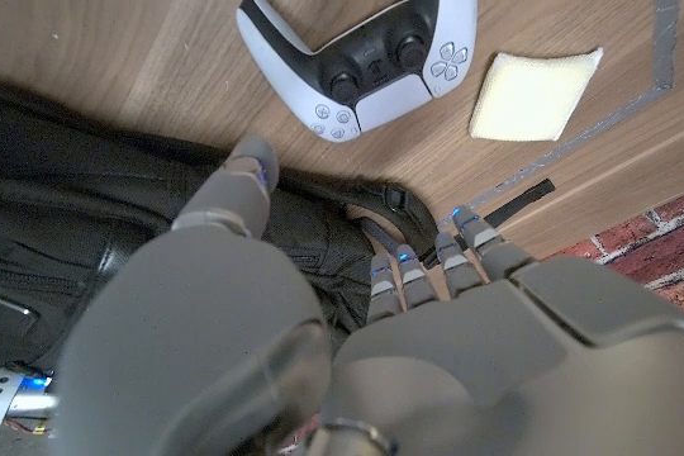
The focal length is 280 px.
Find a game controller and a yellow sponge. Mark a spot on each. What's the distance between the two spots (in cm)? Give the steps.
Game controller: pixel (390, 65), depth ≈ 19.8 cm
Yellow sponge: pixel (532, 93), depth ≈ 26.3 cm
Offset across the image ≈ 13.4 cm
Depth offset = 26.3 − 19.8 = 6.5 cm
Distance = √(offset across the image² + depth offset²) = √(13.4² + 6.5²) = 14.9 cm
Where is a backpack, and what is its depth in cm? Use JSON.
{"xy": [93, 184], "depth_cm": 18.9}
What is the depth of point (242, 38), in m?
0.193
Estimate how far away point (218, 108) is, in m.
0.248
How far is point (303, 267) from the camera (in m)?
0.263
